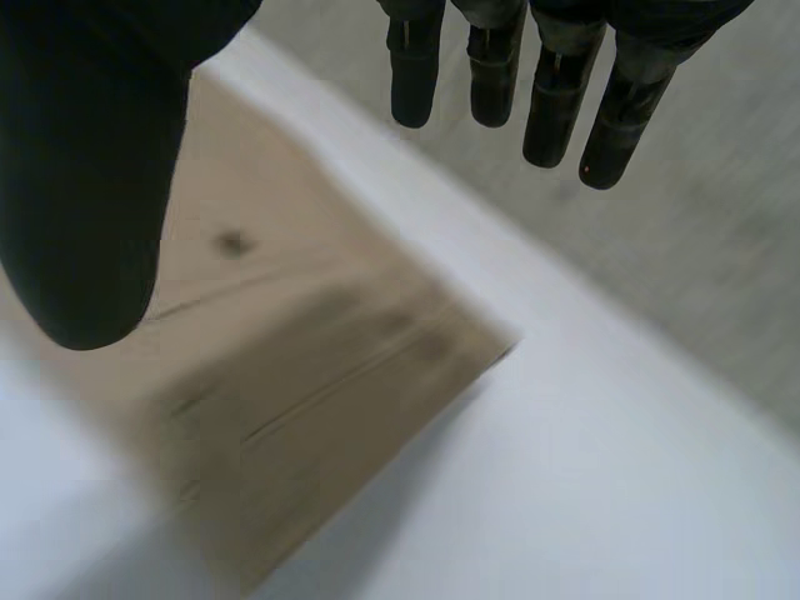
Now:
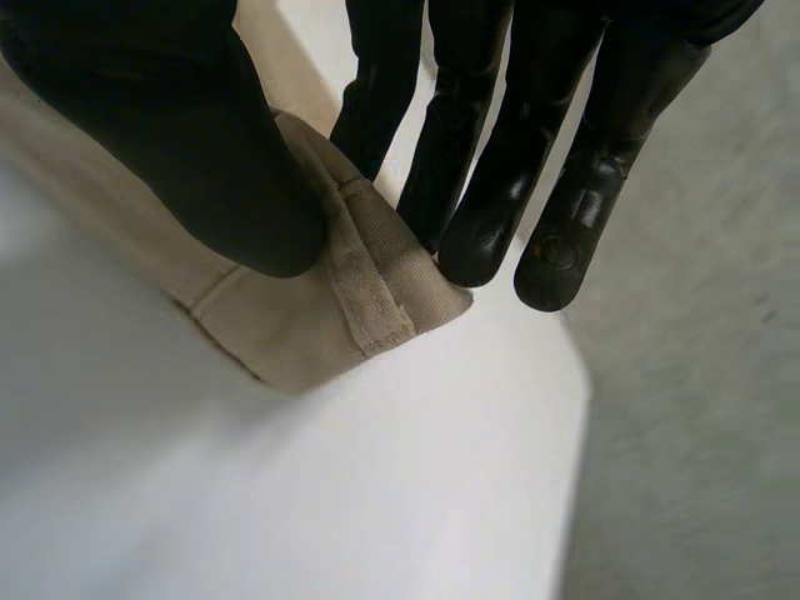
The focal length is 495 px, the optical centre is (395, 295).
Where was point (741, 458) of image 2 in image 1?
out of view
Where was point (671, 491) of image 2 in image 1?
out of view
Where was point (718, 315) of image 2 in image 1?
out of view
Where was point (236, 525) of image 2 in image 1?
out of view
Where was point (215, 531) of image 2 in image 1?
out of view
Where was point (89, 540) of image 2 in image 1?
out of view
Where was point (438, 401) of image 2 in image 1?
out of view
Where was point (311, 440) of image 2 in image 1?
out of view
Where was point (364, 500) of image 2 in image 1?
out of view
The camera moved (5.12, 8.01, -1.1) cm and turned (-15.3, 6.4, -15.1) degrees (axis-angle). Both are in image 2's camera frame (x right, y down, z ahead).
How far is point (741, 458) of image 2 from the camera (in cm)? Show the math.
Match in image 1: out of view, so can't triangulate
Depth by eye ≈ 60.4 cm
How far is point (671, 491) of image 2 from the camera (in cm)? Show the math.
Match in image 1: out of view, so can't triangulate
Depth by eye ≈ 65.7 cm
